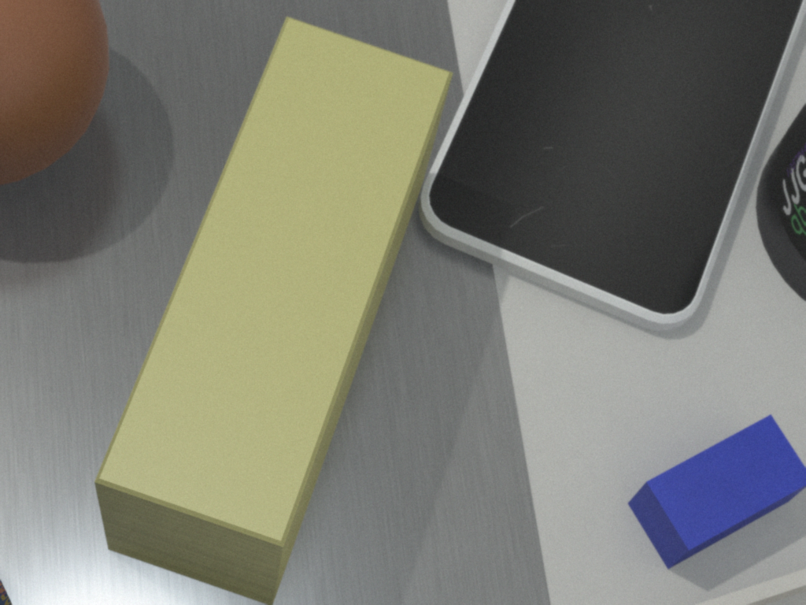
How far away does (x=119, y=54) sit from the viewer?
17.71 inches

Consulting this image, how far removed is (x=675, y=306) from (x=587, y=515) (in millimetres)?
59

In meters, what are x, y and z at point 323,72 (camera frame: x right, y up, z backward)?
(-0.018, 0.053, -0.387)

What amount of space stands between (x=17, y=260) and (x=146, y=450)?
0.097 m

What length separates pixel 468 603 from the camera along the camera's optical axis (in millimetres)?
404

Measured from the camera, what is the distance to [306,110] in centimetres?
38.3

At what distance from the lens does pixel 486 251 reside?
432 millimetres

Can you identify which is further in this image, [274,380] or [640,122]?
[640,122]

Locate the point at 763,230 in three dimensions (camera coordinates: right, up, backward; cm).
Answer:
(9.6, 1.9, -44.9)

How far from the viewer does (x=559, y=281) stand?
431 mm

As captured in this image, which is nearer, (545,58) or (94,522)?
(94,522)

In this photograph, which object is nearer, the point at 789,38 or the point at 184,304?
the point at 184,304

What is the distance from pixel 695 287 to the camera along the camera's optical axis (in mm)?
433

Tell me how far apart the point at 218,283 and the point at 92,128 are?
0.096 metres

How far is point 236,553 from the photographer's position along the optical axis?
362 millimetres

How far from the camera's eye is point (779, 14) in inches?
18.44

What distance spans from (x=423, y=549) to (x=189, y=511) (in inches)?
3.19
